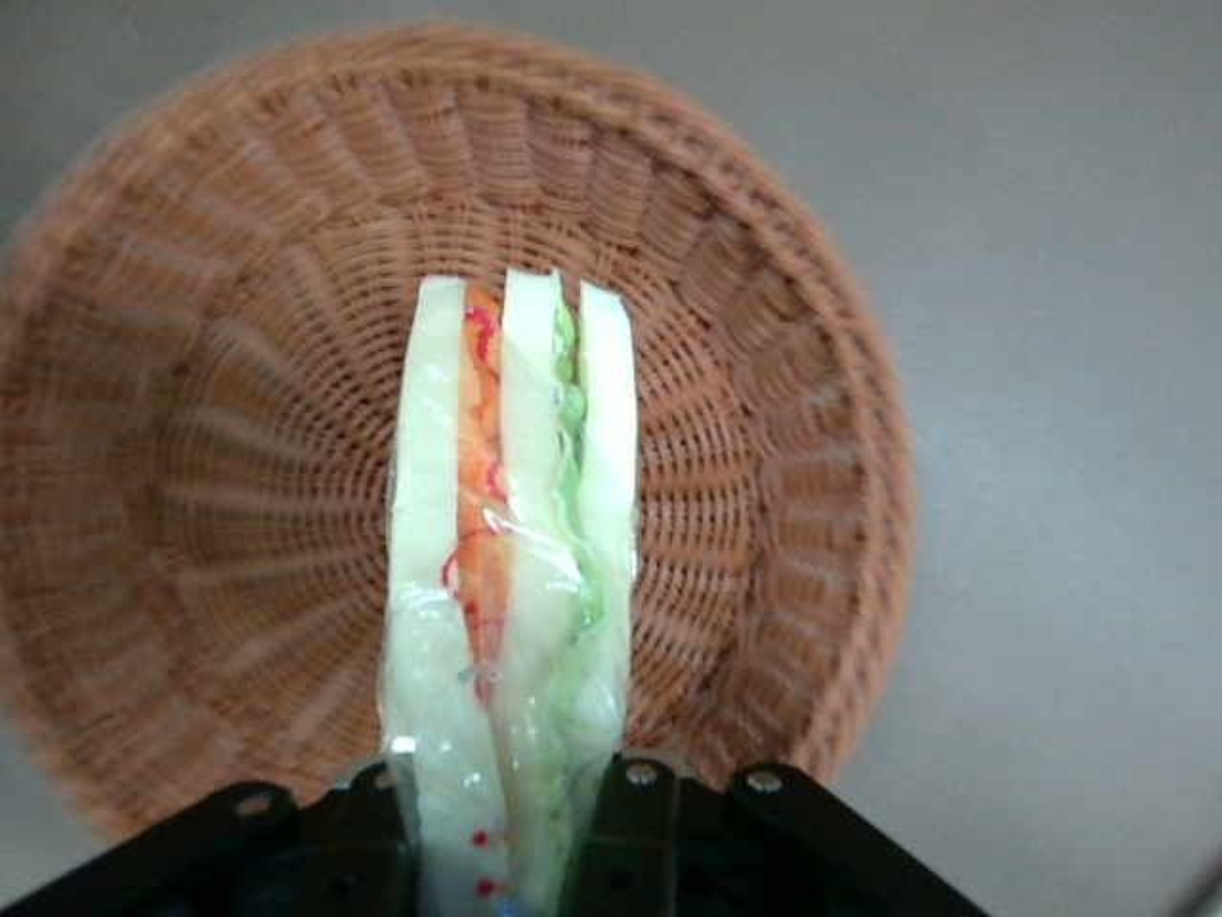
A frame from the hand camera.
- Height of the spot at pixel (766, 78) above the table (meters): 0.000
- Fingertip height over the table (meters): 0.119
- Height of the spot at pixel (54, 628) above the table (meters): 0.039
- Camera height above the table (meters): 0.276
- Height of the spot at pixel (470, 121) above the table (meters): 0.036
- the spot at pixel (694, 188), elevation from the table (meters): 0.047
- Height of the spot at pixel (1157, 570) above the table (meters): 0.000
